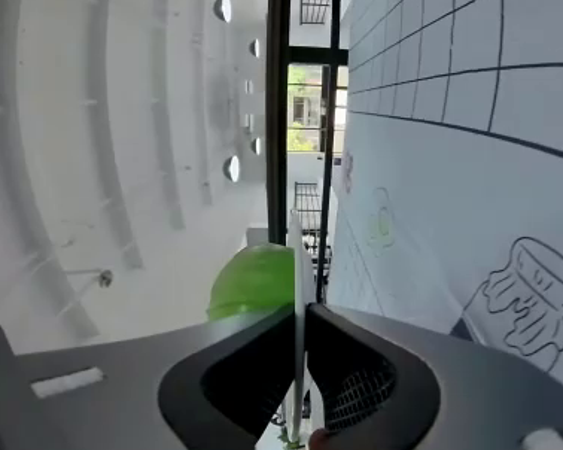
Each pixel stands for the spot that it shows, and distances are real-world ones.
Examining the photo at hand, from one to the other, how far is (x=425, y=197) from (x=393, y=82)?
201mm

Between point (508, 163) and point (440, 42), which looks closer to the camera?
point (508, 163)

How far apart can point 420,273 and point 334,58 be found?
2.432 feet

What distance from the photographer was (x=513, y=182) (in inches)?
4.20

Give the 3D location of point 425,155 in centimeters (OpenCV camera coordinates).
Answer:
(16.8, -7.8, 22.3)

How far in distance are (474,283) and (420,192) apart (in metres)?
0.13

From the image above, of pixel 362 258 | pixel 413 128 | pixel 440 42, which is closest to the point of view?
pixel 440 42

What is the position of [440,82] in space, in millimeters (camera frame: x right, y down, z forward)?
(166, -146, 172)

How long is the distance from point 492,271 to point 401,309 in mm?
179

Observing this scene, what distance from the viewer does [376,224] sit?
0.40 m

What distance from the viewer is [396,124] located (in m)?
0.29

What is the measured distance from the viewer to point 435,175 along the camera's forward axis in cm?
20.6

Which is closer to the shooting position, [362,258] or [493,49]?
[493,49]

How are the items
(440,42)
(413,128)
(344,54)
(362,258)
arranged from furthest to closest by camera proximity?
(344,54), (362,258), (413,128), (440,42)

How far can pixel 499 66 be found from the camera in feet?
0.31

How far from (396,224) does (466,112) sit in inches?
7.61

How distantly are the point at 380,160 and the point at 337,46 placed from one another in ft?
1.80

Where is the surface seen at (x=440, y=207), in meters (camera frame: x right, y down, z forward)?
(0.165, -0.014, 0.201)

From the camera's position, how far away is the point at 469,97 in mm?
136

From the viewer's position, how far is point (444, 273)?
0.19m

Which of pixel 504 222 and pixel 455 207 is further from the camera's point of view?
pixel 455 207

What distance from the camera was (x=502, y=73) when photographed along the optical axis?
0.10m

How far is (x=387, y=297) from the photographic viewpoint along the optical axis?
33.9 centimetres
